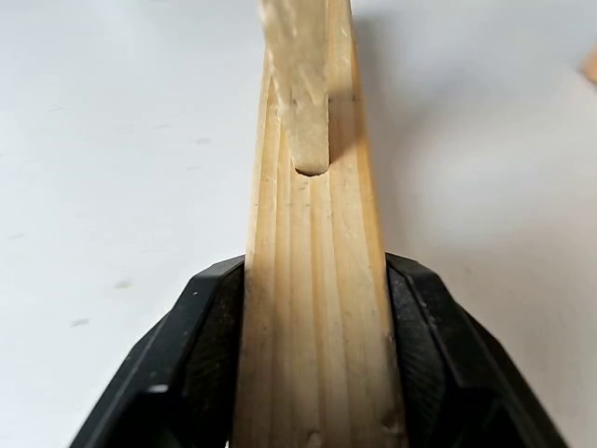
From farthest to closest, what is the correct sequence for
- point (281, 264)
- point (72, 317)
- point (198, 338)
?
point (72, 317), point (281, 264), point (198, 338)

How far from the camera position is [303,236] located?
0.08 metres

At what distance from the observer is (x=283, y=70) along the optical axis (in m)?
0.06

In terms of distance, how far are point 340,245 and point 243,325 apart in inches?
1.35

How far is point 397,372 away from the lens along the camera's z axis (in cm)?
6.8

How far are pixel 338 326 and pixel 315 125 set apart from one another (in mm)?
55

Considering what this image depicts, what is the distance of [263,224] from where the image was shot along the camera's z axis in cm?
8.7

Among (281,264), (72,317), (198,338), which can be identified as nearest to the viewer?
(198,338)

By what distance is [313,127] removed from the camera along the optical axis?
80 millimetres

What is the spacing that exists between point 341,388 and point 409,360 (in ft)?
0.06

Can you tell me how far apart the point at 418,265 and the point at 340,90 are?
76mm

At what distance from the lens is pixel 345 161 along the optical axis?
0.10 meters

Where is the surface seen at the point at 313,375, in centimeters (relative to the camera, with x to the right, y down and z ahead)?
(0.2, 3.2, 6.8)

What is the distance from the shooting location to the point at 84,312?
0.11m

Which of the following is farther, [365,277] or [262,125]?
[262,125]

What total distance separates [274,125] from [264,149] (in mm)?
13

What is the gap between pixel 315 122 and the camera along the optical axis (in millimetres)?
79

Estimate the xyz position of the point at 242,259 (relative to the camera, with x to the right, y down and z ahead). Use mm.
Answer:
(-20, 6, 86)

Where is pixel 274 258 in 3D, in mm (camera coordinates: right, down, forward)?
(-9, 5, 83)

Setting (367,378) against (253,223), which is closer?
(367,378)

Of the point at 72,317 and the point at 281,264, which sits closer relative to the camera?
the point at 281,264

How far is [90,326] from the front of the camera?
0.11m
